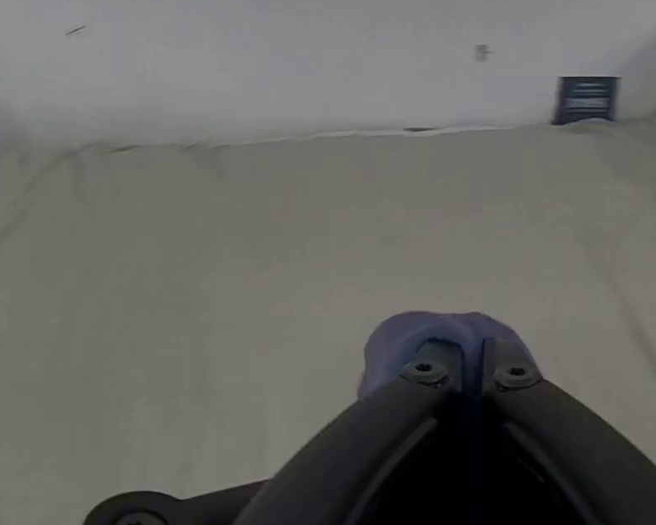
Relative to the camera, the point at (404, 2) sits at a depth of 92.3 cm.
In this image, the depth of the point at (655, 202) is roughly 72.4 cm.
Looking through the camera, the point at (520, 103) is about 106.7 cm away.
The point at (422, 75) lies at roughly 103.0 cm from the camera.
The estimated depth of the point at (524, 441) from the camera is 7.5 cm.
Measured point to point, the point at (655, 202) and the point at (262, 342) are 71.6 cm apart.
The camera sees the point at (582, 83) at a depth of 102.2 cm.
The distance of the point at (404, 2) from the point at (422, 75) is about 18.2 cm.
